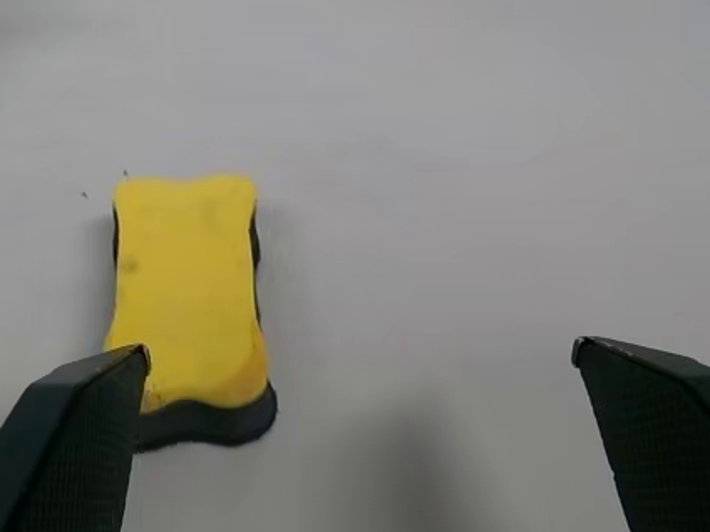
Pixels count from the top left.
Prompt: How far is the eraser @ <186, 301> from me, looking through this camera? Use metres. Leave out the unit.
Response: 0.13

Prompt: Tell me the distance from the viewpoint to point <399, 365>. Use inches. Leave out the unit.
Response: 6

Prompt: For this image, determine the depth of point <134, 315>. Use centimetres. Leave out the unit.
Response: 13

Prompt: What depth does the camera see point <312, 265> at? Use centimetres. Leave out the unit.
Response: 17

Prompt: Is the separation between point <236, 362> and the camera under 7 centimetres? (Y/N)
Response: N

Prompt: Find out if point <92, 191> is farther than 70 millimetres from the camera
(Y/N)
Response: Y

